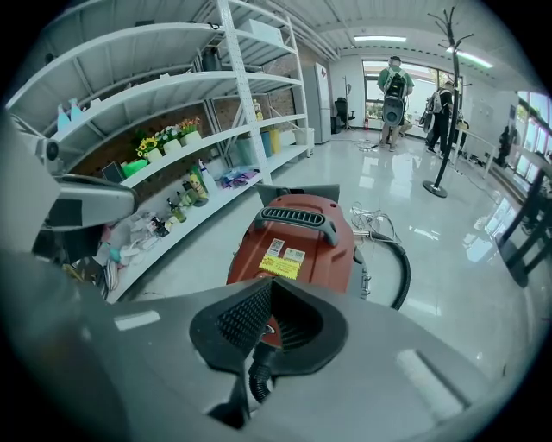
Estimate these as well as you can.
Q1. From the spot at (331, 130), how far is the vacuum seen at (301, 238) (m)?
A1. 4.212 m

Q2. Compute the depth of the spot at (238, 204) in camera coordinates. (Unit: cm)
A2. 114.8 cm

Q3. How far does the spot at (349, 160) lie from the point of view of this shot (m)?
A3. 1.522 m

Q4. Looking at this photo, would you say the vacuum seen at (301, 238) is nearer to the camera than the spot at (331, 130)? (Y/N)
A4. Y

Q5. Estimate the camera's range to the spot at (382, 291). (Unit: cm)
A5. 42.0 cm

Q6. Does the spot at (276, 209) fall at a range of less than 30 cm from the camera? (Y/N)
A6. Y

